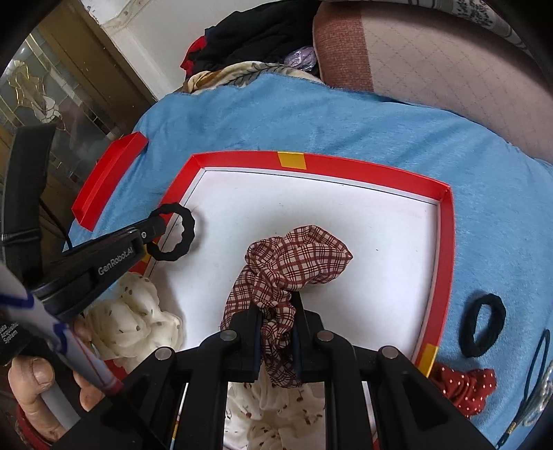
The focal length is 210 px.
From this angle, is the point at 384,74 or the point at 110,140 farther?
the point at 110,140

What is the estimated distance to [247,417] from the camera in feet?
0.315

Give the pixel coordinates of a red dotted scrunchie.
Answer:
(463,384)

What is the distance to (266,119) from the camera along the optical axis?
0.271 metres

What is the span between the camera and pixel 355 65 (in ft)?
0.780

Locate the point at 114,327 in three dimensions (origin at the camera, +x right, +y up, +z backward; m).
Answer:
(-0.118, -0.065, -0.115)

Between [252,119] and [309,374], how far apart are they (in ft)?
1.025

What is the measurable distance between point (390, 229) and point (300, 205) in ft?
0.249

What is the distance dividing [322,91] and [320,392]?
38.6cm

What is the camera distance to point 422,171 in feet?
0.548

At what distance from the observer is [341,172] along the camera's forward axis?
16.3cm

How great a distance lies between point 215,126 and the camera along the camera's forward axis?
0.299m

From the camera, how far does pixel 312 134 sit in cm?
22.7

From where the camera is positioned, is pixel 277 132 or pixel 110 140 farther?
pixel 110 140

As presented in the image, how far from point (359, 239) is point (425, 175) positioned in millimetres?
109

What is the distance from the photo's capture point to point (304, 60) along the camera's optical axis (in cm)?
30.4

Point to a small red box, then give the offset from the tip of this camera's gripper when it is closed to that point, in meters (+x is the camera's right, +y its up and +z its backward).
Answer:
(107,180), offset (-0.327, 0.152, -0.184)

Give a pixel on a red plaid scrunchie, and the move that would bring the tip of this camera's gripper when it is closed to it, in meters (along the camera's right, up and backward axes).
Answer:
(301, 256), offset (0.013, 0.028, 0.019)

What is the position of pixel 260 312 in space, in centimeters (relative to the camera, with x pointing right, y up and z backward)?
(-0.6, -3.5, -9.7)

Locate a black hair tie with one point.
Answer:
(482, 325)

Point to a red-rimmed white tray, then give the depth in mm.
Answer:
(446,249), 109 mm

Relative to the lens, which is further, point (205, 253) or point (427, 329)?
point (205, 253)
